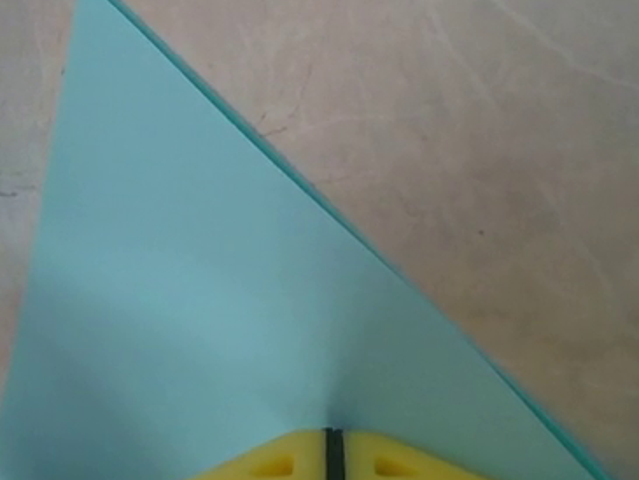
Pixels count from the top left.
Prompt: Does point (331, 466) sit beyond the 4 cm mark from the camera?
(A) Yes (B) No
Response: (A) Yes

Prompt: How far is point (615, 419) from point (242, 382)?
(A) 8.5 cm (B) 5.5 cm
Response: (B) 5.5 cm

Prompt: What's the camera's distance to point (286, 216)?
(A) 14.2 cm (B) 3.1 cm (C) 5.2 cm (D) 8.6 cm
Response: (D) 8.6 cm

